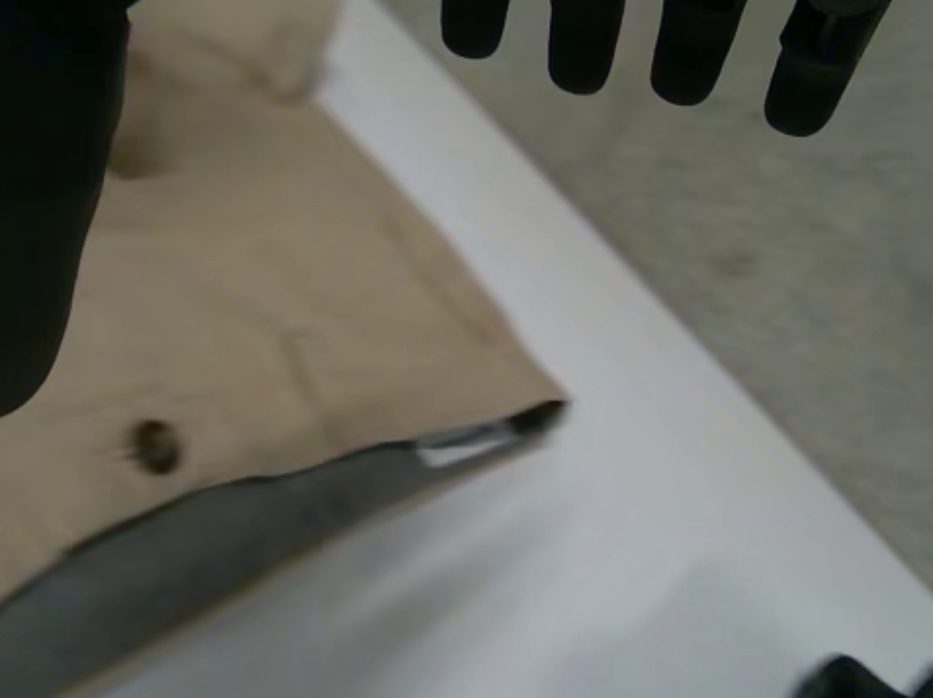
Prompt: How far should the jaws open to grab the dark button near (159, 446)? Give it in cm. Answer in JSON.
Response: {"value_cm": 1.6}

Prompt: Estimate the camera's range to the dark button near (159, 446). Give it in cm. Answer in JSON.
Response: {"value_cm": 25.5}

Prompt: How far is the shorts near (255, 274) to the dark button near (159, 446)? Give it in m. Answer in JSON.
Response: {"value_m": 0.101}

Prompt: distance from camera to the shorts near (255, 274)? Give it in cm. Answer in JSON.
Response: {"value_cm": 33.0}

